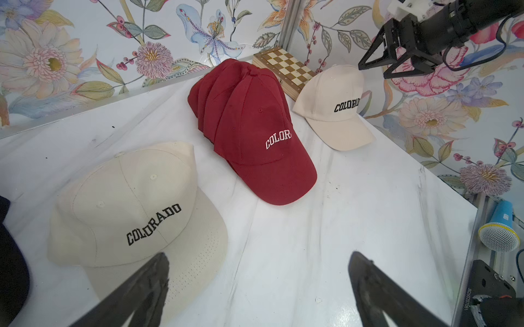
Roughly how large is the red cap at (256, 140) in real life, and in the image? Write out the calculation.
Physical size ≈ 21.2 cm
Edge pixels: (234, 88), (284, 204)
Size in pixels = sqrt((284 - 234)^2 + (204 - 88)^2) = 126 px
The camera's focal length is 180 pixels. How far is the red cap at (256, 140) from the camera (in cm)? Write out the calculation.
Depth = focal length * physical size / size in pixels = 180 * 21.2 / 126 = 30.3 cm
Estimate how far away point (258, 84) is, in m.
0.308
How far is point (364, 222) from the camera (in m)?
0.368
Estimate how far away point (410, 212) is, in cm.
40.4
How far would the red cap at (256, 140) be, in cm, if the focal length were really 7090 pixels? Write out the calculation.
Depth = focal length * physical size / size in pixels = 7090 * 21.2 / 126 = 1192.9 cm
